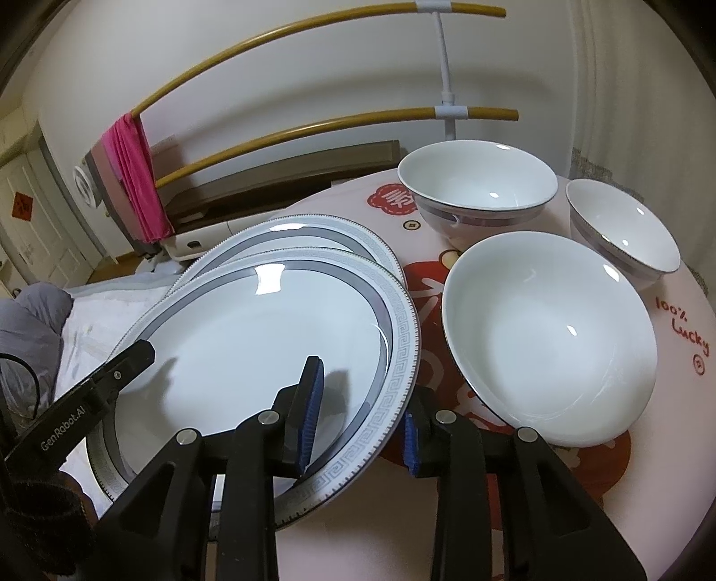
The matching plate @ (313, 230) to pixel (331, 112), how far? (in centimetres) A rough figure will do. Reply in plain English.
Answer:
They're about 130 cm apart.
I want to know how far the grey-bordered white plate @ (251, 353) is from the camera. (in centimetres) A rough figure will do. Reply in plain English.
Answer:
Roughly 16 cm.
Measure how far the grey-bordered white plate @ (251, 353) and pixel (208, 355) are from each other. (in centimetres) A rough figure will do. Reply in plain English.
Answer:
Somewhere around 4 cm.
